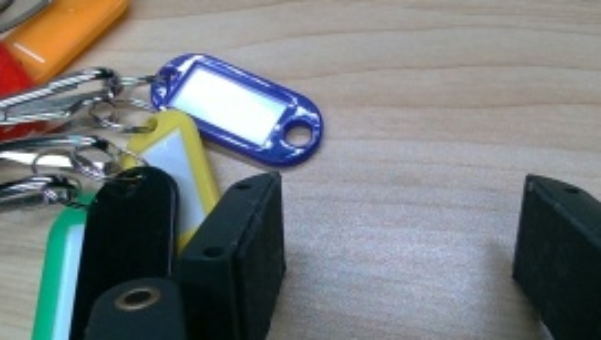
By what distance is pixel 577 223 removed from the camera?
0.229 ft

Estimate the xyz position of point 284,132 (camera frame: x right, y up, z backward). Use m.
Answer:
(-0.004, 0.010, -0.127)

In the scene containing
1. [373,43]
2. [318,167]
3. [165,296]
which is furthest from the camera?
[373,43]

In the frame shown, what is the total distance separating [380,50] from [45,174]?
94 mm

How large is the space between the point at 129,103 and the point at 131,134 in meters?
0.011

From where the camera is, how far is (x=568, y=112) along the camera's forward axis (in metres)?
0.124

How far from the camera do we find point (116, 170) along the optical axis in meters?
0.124

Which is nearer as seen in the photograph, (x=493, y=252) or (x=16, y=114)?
(x=493, y=252)

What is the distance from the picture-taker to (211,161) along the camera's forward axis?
127 millimetres

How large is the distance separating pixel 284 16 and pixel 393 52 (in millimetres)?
36

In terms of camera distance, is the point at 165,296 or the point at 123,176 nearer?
the point at 165,296

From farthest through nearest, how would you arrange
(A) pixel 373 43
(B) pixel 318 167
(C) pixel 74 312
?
(A) pixel 373 43
(B) pixel 318 167
(C) pixel 74 312

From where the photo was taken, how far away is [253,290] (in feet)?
0.240

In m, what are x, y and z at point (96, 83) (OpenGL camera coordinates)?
(-0.056, 0.024, -0.143)

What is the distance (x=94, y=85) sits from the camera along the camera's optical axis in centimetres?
14.3

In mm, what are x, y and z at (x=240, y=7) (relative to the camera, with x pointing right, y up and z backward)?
(-18, 50, -157)

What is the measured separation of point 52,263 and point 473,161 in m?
0.099

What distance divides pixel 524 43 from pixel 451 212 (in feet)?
0.206

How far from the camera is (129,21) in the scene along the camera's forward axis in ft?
0.517

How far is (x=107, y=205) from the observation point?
0.361 feet

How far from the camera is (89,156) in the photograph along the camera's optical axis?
0.130 m
